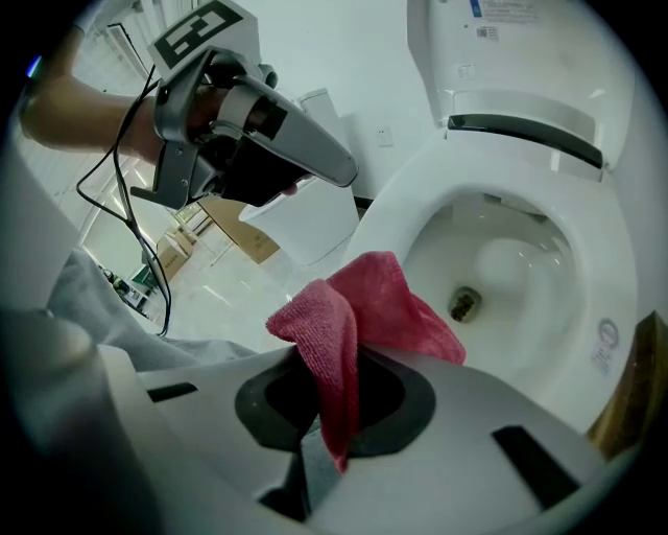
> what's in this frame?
A wrist or gripper camera view of a pinkish-red cloth held in front of an open white toilet, with a person's hand on another gripper device at the upper left.
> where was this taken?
It looks like a bathroom or a mock-up of one, with a shiny light-coloured floor.
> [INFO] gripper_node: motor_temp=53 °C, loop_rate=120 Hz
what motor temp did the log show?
53 °C
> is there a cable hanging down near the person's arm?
Yes, a black one.
> Could you estimate how far point <290, 285> is from the camera? Answer in centimetres. Answer in a sentence.
Its depth is about 87.0 centimeters.
> Estimate the distance from the camera to the seat at <418, 225>. Answer in centimetres. Tell me briefly.
Depth: 18.4 centimeters.
